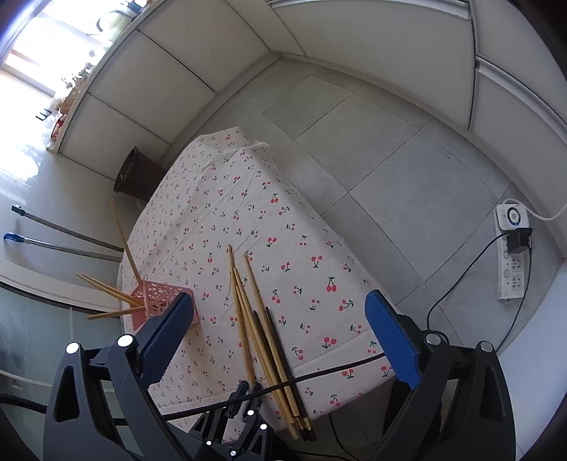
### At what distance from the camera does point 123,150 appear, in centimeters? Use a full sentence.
Along the camera's viewing axis, point 123,150 is 96.1cm out.

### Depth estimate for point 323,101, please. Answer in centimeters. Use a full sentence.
The z-distance from the camera to point 323,101 is 69.6cm.

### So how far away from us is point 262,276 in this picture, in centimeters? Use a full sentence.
The estimated depth of point 262,276 from the camera is 29.6cm.

